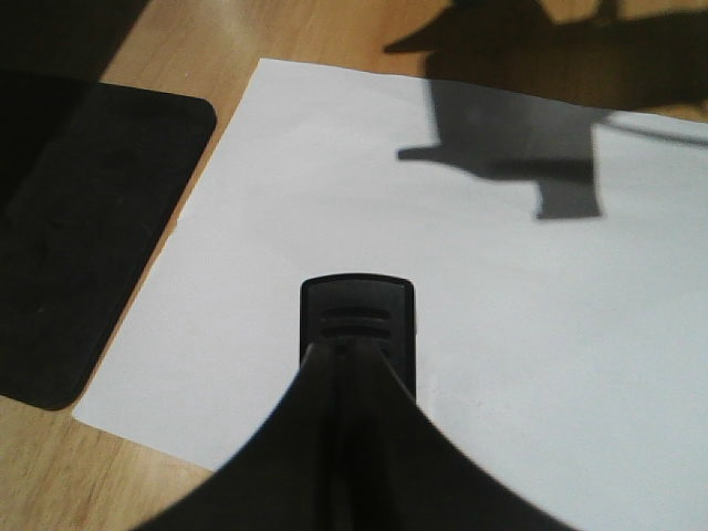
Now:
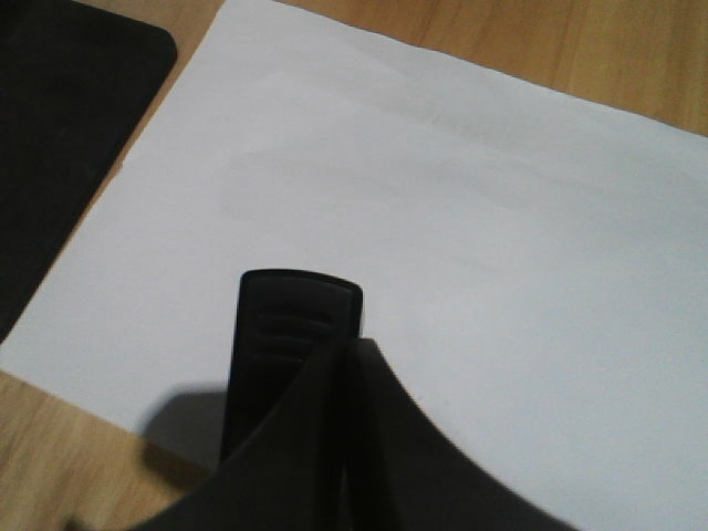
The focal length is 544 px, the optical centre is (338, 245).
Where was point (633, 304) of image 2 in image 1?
[681, 291]
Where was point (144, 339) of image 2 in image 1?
[208, 378]
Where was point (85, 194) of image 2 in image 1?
[145, 251]
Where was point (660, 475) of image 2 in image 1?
out of view
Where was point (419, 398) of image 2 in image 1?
[480, 407]
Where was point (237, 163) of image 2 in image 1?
[278, 207]
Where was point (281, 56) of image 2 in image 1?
[309, 108]
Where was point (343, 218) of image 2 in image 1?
[383, 244]
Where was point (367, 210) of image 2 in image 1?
[405, 234]
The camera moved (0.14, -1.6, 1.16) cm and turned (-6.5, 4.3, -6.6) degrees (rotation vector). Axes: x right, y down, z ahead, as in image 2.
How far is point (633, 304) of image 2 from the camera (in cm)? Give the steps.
In image 1: (681, 291)
Lens distortion: small
Without the rotation = (681, 291) rotated by (6.5, -4.3, 6.6) degrees = (621, 264)
Disparity in y = 264 − 304 = -40 px
Pixels from centre = 264 − 245 = 19 px
Depth = (focal length × move down − pixels from centre × move ahead) ÷ disparity = (544 × (-1.6) − 19 × 1.16) ÷ (-40) = (-870.4 − 22.04) ÷ (-40) = -892.44 ÷ (-40) = 22.3 cm
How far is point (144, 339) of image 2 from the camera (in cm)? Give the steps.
In image 1: (208, 378)
Lens distortion: small
Without the rotation = (208, 378) rotated by (6.5, -4.3, 6.6) degrees = (156, 298)
Disparity in y = 298 − 339 = -41 px
Pixels from centre = 298 − 245 = 53 px
Depth = (focal length × move down − pixels from centre × move ahead) ÷ disparity = (544 × (-1.6) − 53 × 1.16) ÷ (-41) = (-870.4 − 61.48) ÷ (-41) = -931.88 ÷ (-41) = 22.7 cm
